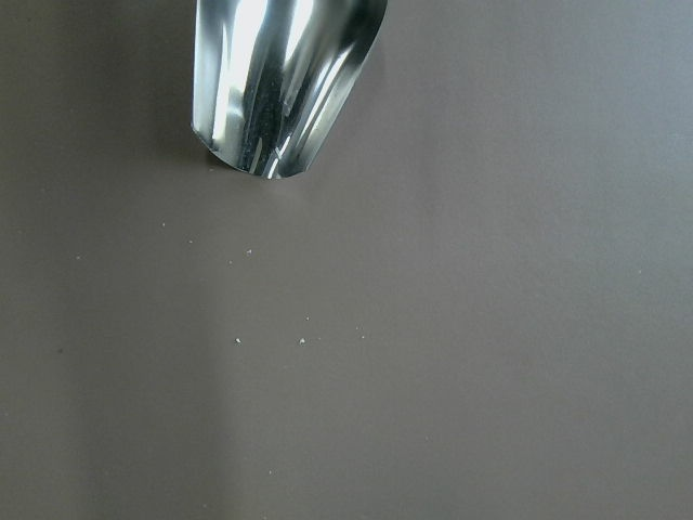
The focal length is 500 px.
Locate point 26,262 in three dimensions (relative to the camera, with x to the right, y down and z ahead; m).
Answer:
(-0.191, 0.003, 0.297)

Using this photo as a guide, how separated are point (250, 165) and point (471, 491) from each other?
250mm

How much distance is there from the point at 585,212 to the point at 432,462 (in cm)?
18.6

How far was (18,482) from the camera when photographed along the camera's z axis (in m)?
0.308

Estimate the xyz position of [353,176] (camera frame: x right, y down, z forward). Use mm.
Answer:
(3, -50, 304)

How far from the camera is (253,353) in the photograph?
0.310m

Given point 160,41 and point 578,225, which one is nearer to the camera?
point 160,41

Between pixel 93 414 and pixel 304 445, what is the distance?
5.17 inches

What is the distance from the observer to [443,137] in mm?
306

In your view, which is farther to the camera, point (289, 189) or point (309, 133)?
point (289, 189)

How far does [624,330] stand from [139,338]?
1.005ft

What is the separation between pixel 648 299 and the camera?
1.058 feet

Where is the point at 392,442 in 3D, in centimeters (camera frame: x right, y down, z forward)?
(2.9, 11.8, 32.0)

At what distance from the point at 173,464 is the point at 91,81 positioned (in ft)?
0.774

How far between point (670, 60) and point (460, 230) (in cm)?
16.8

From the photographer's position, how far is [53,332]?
30.1 cm

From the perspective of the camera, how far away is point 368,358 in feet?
1.032

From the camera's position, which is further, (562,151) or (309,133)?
(562,151)

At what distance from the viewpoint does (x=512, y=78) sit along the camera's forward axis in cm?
30.5

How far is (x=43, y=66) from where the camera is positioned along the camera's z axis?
0.945ft

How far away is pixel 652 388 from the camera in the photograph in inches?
12.91
